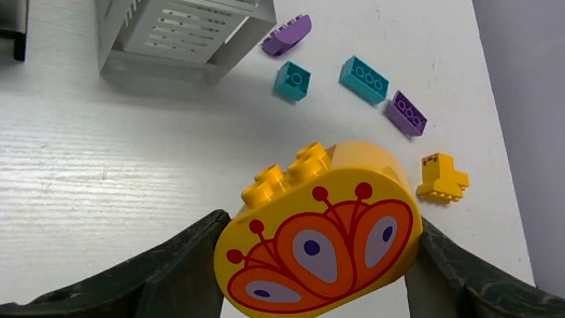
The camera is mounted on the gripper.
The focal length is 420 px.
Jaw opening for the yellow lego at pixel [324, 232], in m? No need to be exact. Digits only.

0.06

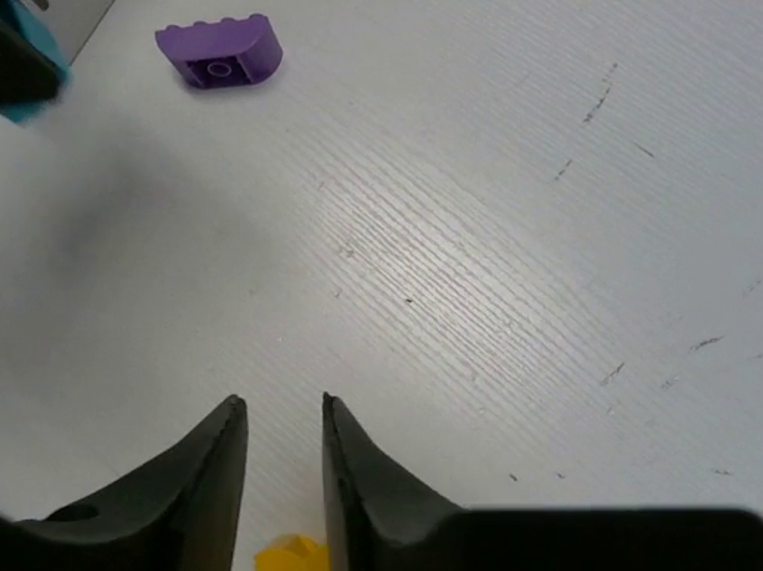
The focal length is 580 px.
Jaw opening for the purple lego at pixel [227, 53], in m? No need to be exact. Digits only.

0.03

